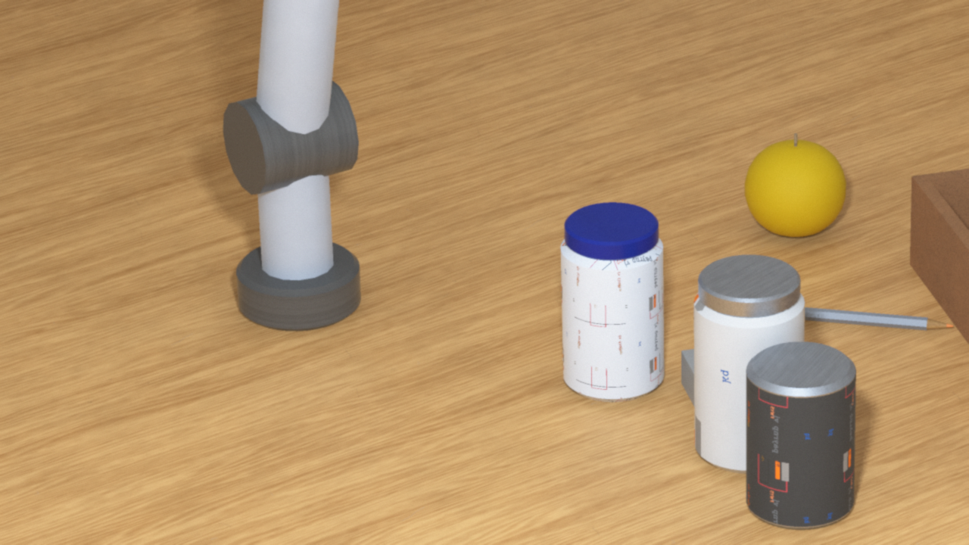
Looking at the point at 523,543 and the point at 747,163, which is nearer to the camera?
the point at 523,543

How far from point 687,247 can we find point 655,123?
228 millimetres

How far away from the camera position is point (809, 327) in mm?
3043

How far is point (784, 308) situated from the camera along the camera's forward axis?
280.0cm

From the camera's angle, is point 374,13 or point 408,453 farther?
point 374,13

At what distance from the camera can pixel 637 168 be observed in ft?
10.800

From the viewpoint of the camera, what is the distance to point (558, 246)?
317.3 centimetres

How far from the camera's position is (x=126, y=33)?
11.676 feet

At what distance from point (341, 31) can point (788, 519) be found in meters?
0.921

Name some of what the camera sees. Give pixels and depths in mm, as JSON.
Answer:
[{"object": "can", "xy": [800, 435], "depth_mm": 2745}, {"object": "pencil", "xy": [872, 319], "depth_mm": 3037}]

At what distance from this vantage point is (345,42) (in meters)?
3.530

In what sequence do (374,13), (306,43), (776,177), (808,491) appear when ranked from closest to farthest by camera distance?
(808,491) < (306,43) < (776,177) < (374,13)

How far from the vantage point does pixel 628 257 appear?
2.895 metres

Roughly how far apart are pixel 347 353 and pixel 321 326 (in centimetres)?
4.3

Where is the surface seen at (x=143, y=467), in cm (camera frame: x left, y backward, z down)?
(24.0, -288.5, 13.7)

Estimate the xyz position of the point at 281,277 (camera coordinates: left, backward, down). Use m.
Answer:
(0.152, -3.059, 0.004)

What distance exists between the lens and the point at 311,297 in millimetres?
3045

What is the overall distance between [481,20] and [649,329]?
69.6 cm
